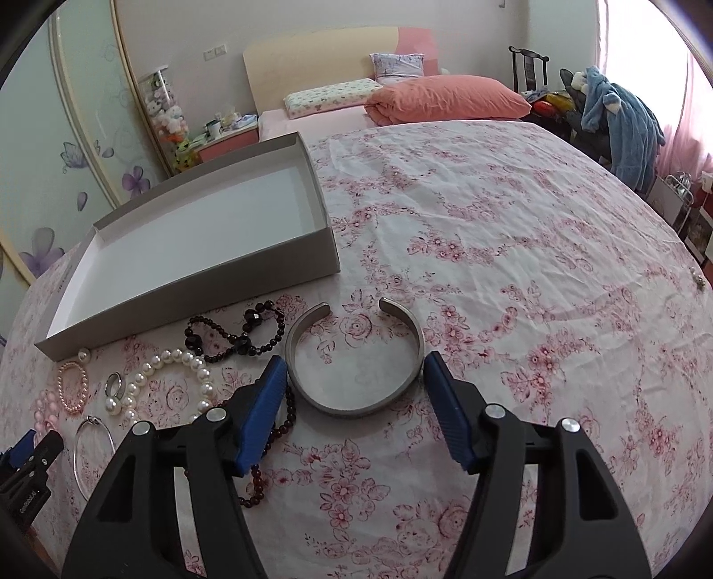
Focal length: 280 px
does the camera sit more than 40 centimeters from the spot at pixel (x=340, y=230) no
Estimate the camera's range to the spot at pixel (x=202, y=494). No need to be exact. 4 centimeters
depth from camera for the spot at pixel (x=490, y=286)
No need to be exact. 15 centimeters
